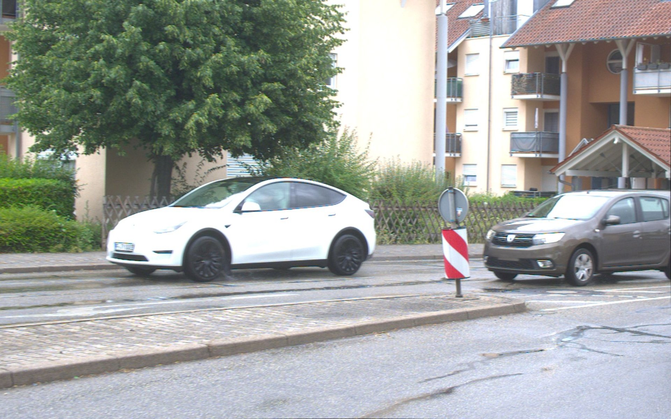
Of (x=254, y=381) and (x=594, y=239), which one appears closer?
(x=254, y=381)

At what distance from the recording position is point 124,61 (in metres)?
23.2

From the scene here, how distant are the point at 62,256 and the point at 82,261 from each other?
84 cm

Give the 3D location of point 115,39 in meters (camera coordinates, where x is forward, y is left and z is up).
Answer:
(22.61, 4.11, 3.11)

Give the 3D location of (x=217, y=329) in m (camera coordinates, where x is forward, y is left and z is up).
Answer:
(11.38, 1.10, -1.17)

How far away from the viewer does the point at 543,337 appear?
472 inches

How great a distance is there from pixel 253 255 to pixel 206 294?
2468mm

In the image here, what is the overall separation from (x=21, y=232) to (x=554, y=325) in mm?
11507

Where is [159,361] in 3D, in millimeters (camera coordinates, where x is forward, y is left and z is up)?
(9399, 1360, -1222)

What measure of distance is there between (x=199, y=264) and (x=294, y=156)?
902cm

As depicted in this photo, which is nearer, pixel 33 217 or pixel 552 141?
pixel 33 217

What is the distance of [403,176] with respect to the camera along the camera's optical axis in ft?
106

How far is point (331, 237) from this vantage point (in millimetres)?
19465

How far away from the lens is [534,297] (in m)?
16.7

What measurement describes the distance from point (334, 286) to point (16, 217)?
7.06 m

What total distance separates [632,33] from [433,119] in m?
19.6

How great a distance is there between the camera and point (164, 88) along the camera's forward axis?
913 inches

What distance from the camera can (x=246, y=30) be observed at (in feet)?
79.3

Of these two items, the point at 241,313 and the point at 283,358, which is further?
the point at 241,313

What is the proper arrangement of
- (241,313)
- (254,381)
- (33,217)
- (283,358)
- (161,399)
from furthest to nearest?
(33,217), (241,313), (283,358), (254,381), (161,399)

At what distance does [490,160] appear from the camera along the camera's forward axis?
59.6 m

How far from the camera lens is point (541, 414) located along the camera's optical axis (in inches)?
316

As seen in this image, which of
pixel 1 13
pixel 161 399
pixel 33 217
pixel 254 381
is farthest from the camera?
pixel 1 13
